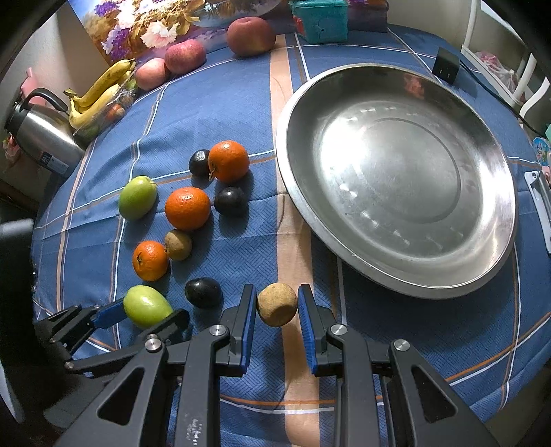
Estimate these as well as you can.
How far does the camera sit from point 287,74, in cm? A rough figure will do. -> Estimated at 21 centimetres.
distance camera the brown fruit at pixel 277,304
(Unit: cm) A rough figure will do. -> Roughly 10 centimetres from the viewpoint.
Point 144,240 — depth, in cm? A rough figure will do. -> About 19 centimetres from the camera.
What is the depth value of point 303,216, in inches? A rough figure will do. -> Close to 5 inches.
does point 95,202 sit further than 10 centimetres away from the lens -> yes
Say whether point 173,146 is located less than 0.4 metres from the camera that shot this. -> yes
